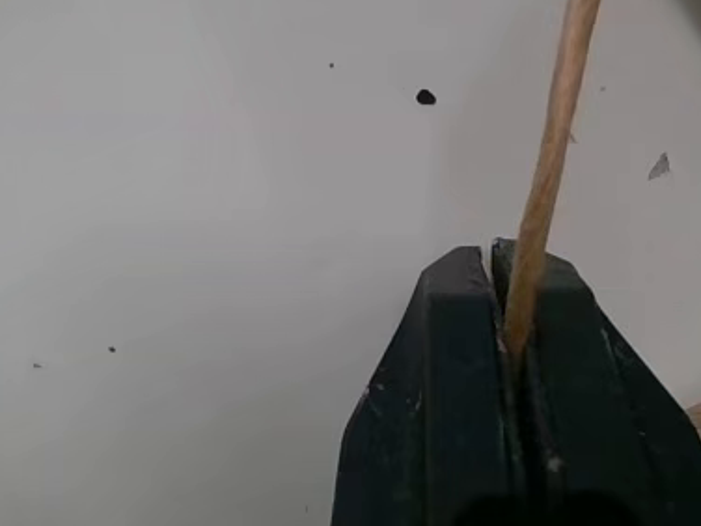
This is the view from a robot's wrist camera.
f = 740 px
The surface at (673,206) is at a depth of 114 millimeters.
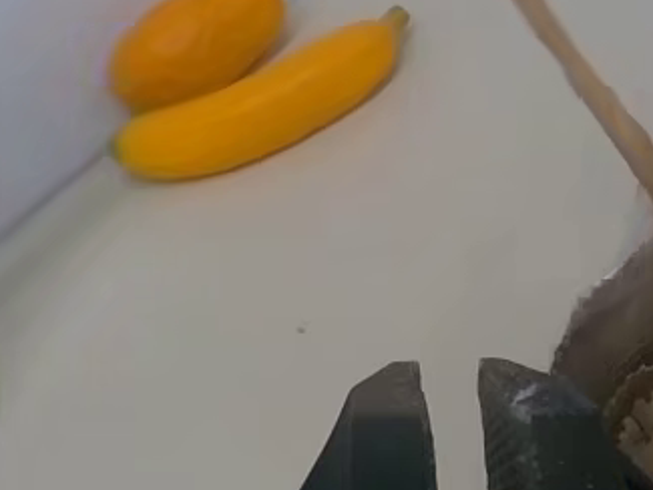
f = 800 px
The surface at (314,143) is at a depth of 416 millimeters.
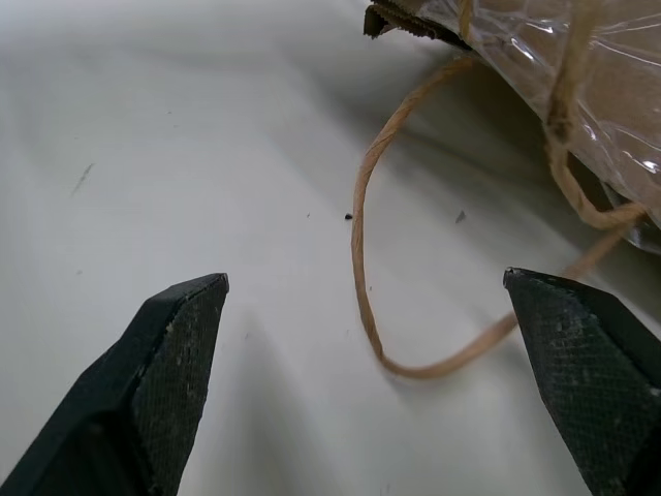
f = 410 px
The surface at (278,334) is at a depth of 128 millimeters.
